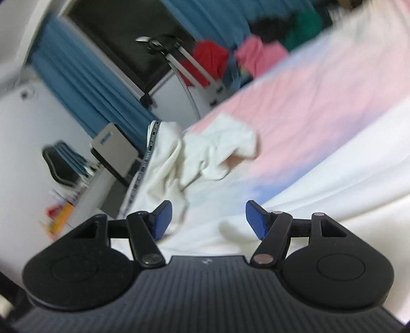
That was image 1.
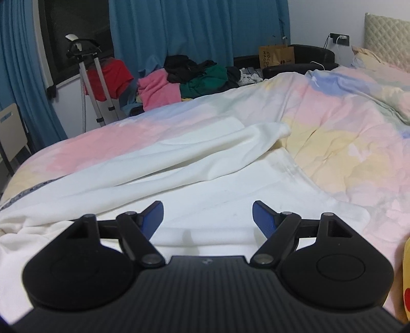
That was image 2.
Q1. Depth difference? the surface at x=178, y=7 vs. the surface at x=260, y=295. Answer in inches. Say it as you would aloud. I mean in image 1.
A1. Forty-four inches.

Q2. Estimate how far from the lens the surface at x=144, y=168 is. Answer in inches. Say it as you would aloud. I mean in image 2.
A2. Thirteen inches.

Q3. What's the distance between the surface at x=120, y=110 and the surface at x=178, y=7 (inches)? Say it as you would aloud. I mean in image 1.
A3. Forty-five inches.

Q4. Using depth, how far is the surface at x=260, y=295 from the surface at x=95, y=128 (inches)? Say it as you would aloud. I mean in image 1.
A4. Eighty-three inches.

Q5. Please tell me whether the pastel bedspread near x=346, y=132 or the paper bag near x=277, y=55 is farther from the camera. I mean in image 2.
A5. The paper bag.

